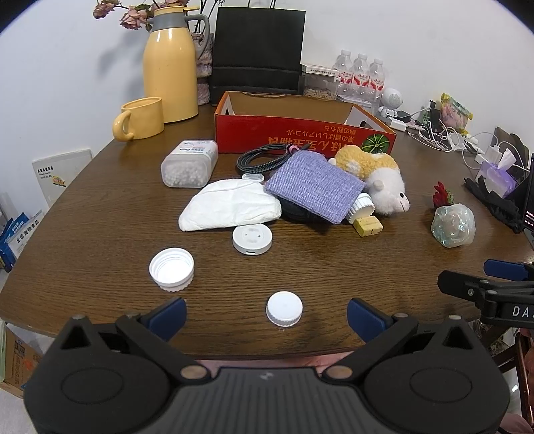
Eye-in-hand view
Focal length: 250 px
Prompt: Wiping the photo from its left edge toward its right edge, which gets reached sooner, the yellow mug or the white disc?
Response: the yellow mug

Prompt: After setting the jaws for the yellow mug and then reaching for the white disc, is the jaw gap too narrow or too wide?
Response: too wide

Prompt: From the camera's view, which side of the yellow mug should you push, right or left, to slide it away from the white pouch?
Response: right

Prompt: If you counted objects on each side of the photo's vertical midline, which side's count, right or left, would include the yellow thermos?
Response: left

Prompt: Measuring how far the white disc is from the yellow thermos, with the tape's end hooked on the white disc, which way does the tape run across the photo: right or left?
Response: left

Prompt: Does the white disc need a bigger clear spot on the shelf than the yellow mug before the robot sets it down?
Response: no

